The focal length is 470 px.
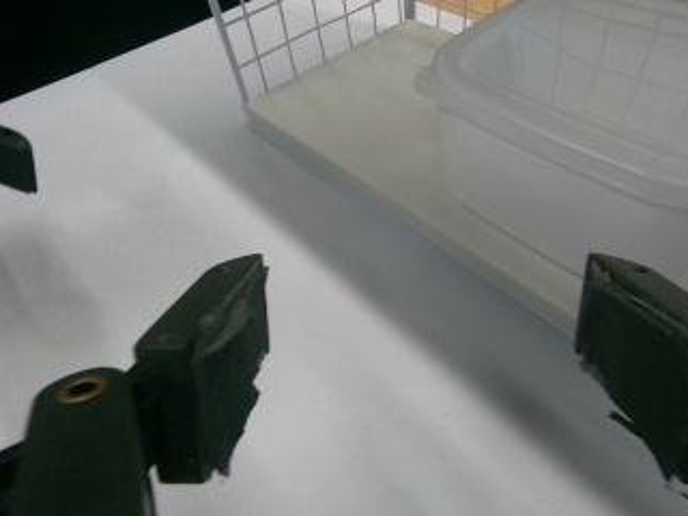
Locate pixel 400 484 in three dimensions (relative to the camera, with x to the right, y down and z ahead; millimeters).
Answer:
(20, 78, 160)

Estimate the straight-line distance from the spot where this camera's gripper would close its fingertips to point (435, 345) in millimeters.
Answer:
88

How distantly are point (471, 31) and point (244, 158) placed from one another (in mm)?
154

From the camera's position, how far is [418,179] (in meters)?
0.234

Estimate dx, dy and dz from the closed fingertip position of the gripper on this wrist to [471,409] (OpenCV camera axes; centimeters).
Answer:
(3.0, 5.1, 6.1)

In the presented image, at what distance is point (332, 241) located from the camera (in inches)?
9.34

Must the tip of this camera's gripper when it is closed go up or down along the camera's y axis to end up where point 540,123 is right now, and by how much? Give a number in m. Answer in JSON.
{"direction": "up", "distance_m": 0.051}

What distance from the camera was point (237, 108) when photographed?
1.079 ft

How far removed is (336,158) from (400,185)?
0.043 meters

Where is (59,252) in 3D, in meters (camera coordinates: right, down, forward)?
(-0.150, -0.003, 0.261)

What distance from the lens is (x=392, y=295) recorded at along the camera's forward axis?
211mm

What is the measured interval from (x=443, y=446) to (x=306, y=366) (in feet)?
0.208

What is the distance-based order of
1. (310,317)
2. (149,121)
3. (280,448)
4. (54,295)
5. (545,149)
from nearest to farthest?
(545,149) → (280,448) → (310,317) → (54,295) → (149,121)

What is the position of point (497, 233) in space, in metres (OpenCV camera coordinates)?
(0.069, -0.011, 0.204)

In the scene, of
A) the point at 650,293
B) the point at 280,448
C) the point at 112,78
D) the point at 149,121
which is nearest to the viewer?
the point at 650,293

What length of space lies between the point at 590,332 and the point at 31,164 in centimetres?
20.8

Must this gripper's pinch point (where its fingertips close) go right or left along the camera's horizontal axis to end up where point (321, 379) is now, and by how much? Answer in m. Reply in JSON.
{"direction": "left", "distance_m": 0.027}

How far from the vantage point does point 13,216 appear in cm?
28.6

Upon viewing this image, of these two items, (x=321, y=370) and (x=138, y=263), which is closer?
(x=321, y=370)

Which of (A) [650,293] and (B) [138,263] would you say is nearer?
(A) [650,293]

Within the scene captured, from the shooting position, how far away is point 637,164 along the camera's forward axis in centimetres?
13.0

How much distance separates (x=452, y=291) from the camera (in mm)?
207

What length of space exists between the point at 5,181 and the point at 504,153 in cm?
19.8

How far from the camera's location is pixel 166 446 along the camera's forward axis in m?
0.071

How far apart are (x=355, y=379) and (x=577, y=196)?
0.354 feet

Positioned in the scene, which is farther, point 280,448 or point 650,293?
point 280,448

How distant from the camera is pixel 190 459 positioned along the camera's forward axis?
7.2 cm
